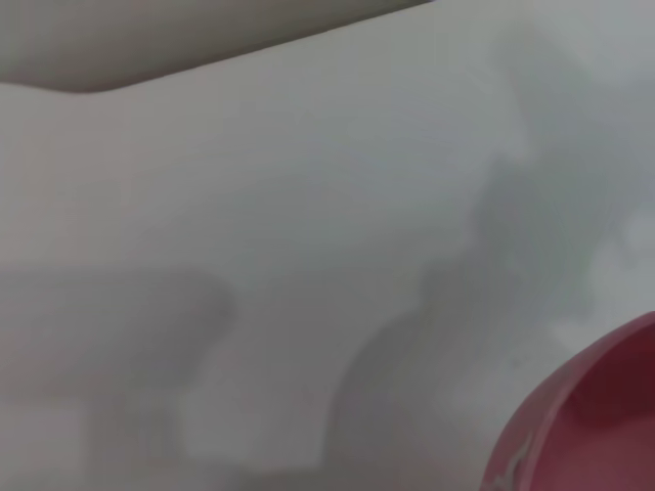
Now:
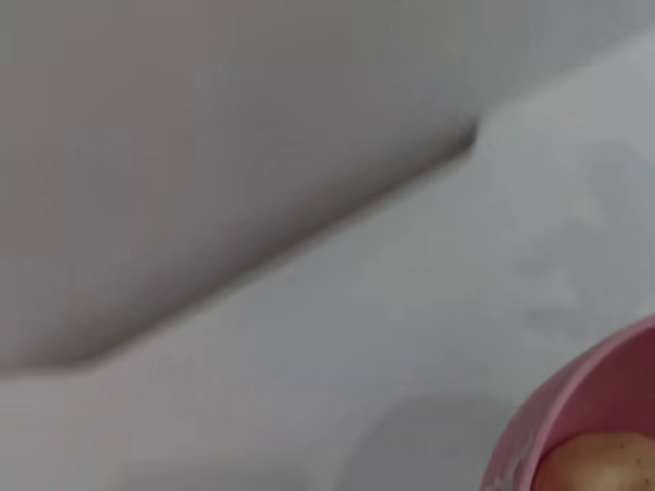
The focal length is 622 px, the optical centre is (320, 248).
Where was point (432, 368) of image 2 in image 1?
[462, 203]
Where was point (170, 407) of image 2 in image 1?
[188, 189]
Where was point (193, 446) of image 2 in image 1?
[212, 232]
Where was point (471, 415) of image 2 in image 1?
[495, 254]
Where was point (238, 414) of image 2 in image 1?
[261, 210]
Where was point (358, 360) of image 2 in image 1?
[389, 181]
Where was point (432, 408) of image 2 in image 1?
[458, 240]
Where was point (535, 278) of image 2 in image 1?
[574, 136]
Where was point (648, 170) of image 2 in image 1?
out of view
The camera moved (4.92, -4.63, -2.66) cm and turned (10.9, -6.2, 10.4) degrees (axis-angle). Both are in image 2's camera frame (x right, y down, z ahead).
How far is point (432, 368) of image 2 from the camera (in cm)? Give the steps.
In image 1: (462, 203)
Lens distortion: small
Corrected for the turn = (462, 203) rotated by (-10.9, 6.2, -10.4) degrees = (535, 290)
Shift in x = 535 − 432 = 103 px
Pixels from centre = 535 − 320 = 215 px
Depth = (focal length × move right − pixels from centre × move ahead) ÷ shift = (622 × 4.92 − 215 × (-2.66)) ÷ 103 = (3060.24 − (-571.9)) ÷ 103 = 3632.14 ÷ 103 = 35.3 cm
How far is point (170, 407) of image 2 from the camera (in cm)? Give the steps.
In image 1: (188, 189)
Lens distortion: small
Corrected for the turn = (188, 189) rotated by (-10.9, 6.2, -10.4) degrees = (259, 326)
Shift in x = 259 − 170 = 89 px
Pixels from centre = 259 − 320 = -61 px
Depth = (focal length × move right − pixels from centre × move ahead) ÷ shift = (622 × 4.92 − (-61) × (-2.66)) ÷ 89 = (3060.24 − 162.26) ÷ 89 = 2897.98 ÷ 89 = 32.6 cm
